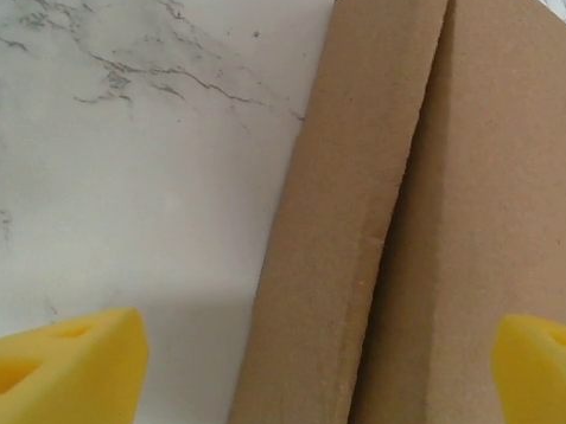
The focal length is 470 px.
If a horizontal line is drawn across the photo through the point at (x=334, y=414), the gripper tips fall above it.
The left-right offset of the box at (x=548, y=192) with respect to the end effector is 7 centimetres right.
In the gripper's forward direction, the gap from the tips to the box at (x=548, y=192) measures 5 centimetres.
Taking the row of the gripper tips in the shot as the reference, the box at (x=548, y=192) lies above it.
